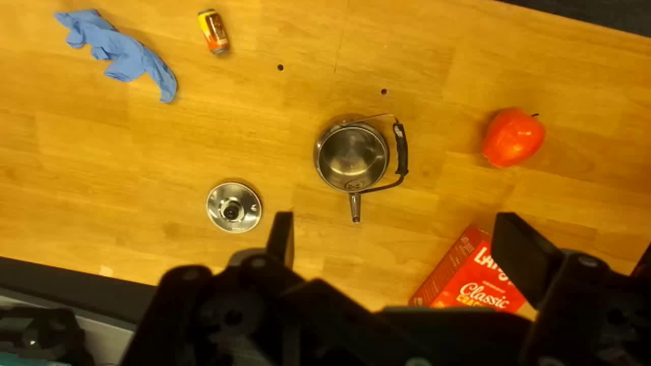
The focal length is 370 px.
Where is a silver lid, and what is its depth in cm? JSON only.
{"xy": [234, 206], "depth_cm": 63.3}
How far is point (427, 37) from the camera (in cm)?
53.4
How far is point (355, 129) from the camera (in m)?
0.537
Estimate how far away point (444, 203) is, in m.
0.626
